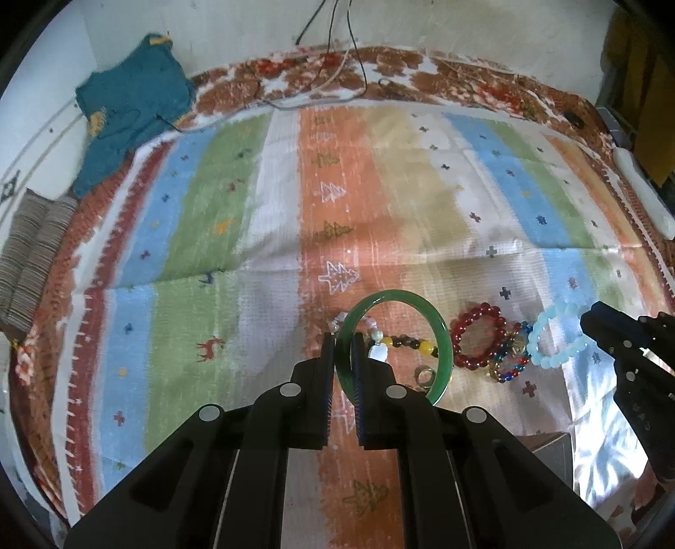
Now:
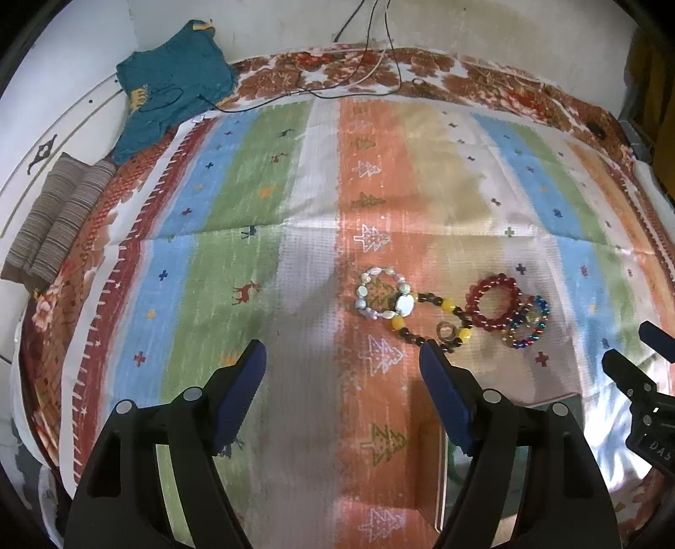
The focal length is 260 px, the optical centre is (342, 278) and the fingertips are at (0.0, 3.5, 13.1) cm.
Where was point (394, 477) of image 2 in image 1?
[380, 525]
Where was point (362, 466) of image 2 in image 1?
[346, 518]
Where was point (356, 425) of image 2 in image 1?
[336, 482]
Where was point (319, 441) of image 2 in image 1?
[301, 500]
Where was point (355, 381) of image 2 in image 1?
[331, 440]
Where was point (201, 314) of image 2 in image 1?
[169, 373]
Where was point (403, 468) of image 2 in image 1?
[388, 516]
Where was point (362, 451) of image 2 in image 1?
[346, 505]
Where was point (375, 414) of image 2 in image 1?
[355, 470]
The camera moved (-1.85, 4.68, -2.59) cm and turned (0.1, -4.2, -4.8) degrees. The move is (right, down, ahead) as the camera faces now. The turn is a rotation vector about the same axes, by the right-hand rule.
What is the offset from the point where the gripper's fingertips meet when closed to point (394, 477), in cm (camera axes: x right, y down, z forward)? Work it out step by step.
In image 1: (380, 525)
Lens distortion: too large to triangulate
Estimated depth: about 17.2 cm
Right of the camera: about 4.5 cm
Down from the camera: about 17.2 cm
Offset = (right, down, depth) - fingertips = (4.5, 17.2, 17.2) - (0.0, 3.5, 13.1) = (4.5, 13.7, 4.1) cm
Between the fingers? no
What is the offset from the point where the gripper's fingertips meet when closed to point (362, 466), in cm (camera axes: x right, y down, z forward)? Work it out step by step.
In image 1: (346, 518)
Lens distortion: too large to triangulate
Estimated depth: about 17.6 cm
Right of the camera: about 1.7 cm
Down from the camera: about 15.7 cm
Offset = (right, down, depth) - fingertips = (1.7, 15.7, 17.6) - (0.0, 3.5, 13.1) = (1.7, 12.2, 4.5) cm
Between the fingers? no
